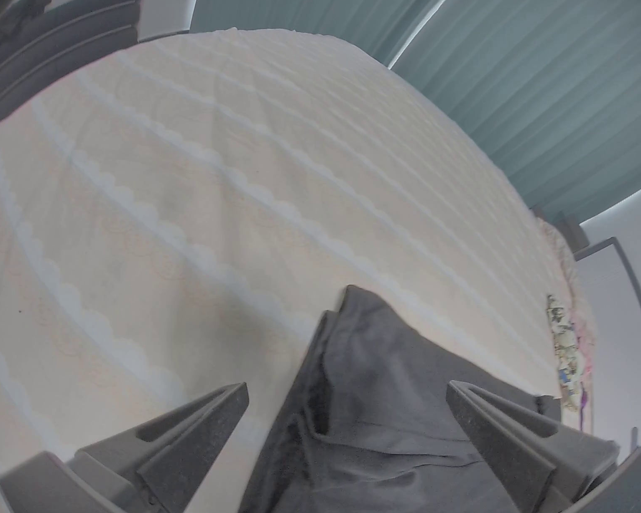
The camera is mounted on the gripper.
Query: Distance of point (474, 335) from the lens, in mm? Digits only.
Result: 226
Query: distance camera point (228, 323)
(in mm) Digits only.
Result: 131
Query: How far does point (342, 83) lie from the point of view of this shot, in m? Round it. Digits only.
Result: 0.42
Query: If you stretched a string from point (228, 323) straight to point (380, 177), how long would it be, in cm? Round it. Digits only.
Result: 25
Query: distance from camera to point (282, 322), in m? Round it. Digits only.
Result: 0.15
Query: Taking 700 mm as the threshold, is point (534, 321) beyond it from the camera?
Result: No.
